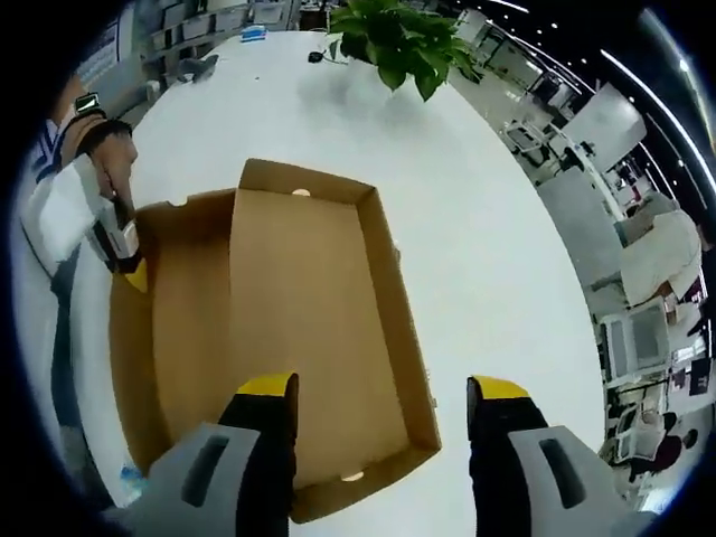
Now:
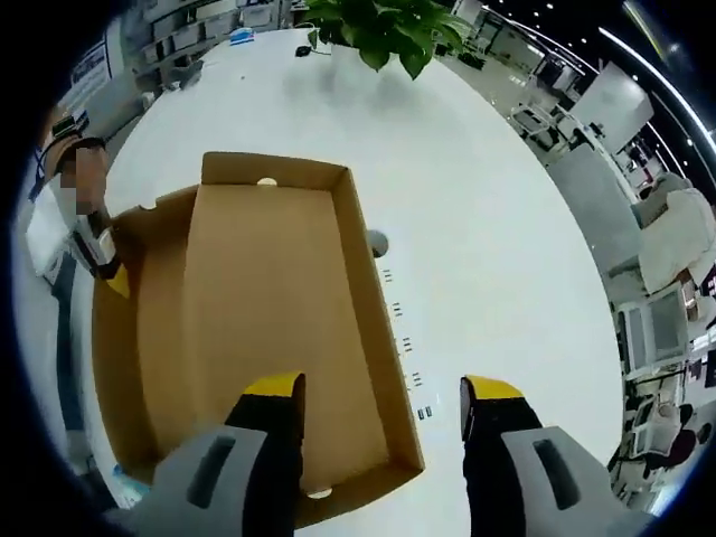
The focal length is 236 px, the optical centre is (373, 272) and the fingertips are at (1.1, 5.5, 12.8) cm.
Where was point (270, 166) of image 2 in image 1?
[306, 178]
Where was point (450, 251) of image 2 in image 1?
[451, 263]
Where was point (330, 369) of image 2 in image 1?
[356, 365]
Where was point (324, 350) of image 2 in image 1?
[351, 349]
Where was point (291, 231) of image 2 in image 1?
[324, 240]
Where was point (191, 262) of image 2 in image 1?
[232, 264]
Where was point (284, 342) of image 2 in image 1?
[316, 342]
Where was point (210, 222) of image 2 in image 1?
[250, 226]
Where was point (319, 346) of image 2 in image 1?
[346, 345]
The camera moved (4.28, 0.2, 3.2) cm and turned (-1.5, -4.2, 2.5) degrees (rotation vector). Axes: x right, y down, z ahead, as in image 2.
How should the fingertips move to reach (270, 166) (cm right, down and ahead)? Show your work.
Same point in image 1: (306, 178)
Lens distortion: too large to triangulate
Estimated depth: about 19.5 cm
Right of the camera: about -10.0 cm
Down from the camera: about -10.2 cm
Offset = (right, down, depth) - fingertips = (-10.0, -10.2, 19.5) - (1.1, 5.5, 12.8) = (-11.1, -15.7, 6.7) cm
If I closed now, would that point be between the fingertips? no
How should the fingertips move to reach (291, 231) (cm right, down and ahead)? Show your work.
Same point in image 1: (324, 240)
Lens distortion: too large to triangulate
Estimated depth: about 21.1 cm
Right of the camera: about -7.8 cm
Down from the camera: about -3.9 cm
Offset = (right, down, depth) - fingertips = (-7.8, -3.9, 21.1) - (1.1, 5.5, 12.8) = (-8.9, -9.4, 8.3) cm
If I closed now, would that point be between the fingertips? no
